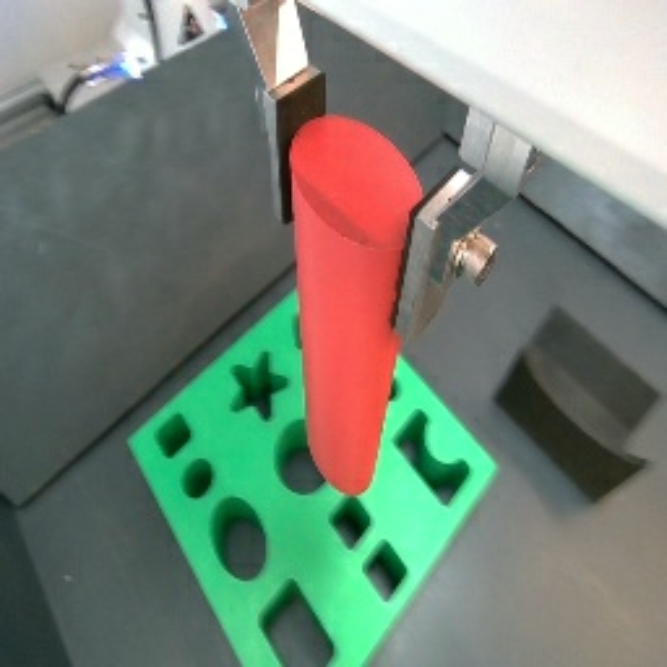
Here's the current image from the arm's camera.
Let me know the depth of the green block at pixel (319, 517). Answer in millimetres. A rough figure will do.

332

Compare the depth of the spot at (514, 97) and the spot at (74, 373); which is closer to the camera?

spot at (514, 97)

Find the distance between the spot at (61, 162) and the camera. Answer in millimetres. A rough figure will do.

362

